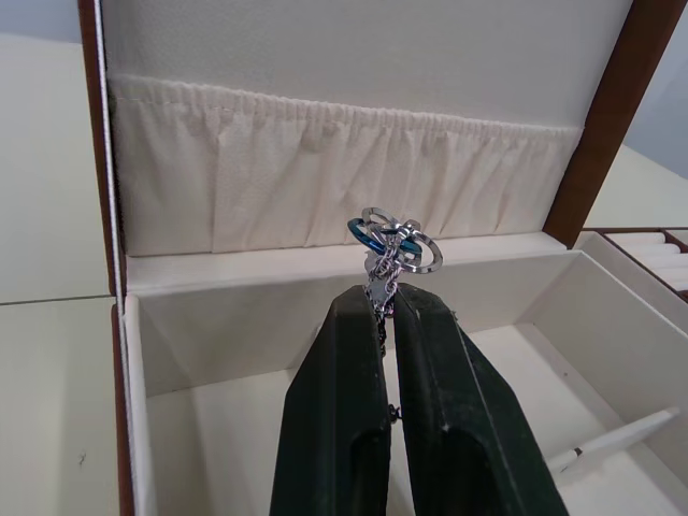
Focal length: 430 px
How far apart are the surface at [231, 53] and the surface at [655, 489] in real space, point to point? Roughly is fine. It's about 24 cm.
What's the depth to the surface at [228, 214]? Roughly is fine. The camera is 16 cm from the surface at [228, 214].
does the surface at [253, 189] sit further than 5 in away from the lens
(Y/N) Y
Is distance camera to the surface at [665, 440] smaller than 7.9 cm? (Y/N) N
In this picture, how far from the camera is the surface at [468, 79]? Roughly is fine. I'd say 18 cm.
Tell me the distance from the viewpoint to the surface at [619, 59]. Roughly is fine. Estimated at 20 cm.
